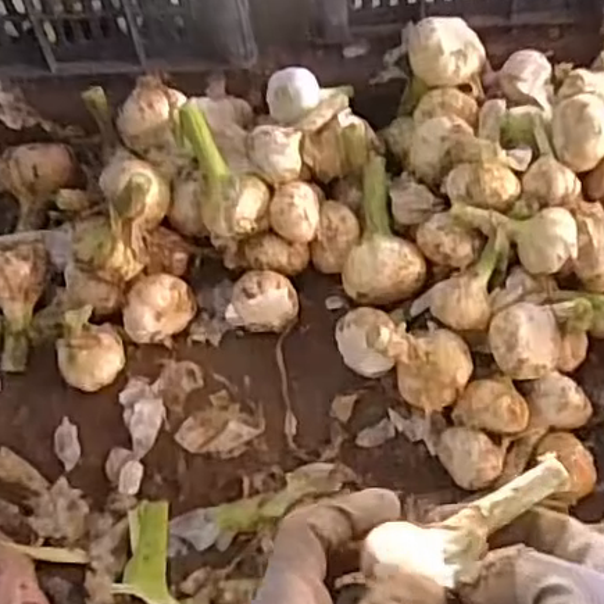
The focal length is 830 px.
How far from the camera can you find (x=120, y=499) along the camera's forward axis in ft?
2.242

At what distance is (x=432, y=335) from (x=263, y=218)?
0.551 feet

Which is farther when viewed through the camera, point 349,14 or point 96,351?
point 349,14

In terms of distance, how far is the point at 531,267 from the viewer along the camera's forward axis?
0.650m

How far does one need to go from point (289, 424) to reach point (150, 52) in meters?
0.357

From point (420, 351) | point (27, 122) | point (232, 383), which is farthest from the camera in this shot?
point (27, 122)

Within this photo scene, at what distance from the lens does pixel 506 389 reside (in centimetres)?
63.9

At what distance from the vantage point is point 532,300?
66.0 cm

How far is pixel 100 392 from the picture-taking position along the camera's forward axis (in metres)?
0.712

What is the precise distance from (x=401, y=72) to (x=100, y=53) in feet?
0.912

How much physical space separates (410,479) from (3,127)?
49.1cm

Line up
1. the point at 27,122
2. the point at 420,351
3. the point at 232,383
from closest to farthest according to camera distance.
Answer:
the point at 420,351, the point at 232,383, the point at 27,122

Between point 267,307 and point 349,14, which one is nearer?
point 267,307

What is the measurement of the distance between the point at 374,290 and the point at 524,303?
0.385 ft

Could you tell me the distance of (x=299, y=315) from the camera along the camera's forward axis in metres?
0.712

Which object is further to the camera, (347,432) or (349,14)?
(349,14)

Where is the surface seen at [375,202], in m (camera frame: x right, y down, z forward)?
(0.062, -0.084, 0.702)

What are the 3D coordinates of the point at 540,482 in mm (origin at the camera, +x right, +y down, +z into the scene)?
(103, 78, 359)

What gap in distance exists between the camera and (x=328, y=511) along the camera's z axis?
1.160 ft

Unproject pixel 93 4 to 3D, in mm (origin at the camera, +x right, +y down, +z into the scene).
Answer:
(-180, -257, 717)

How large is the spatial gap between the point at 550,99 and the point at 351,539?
49.7 cm

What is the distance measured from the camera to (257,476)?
69.0 cm

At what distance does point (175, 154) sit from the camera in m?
0.724
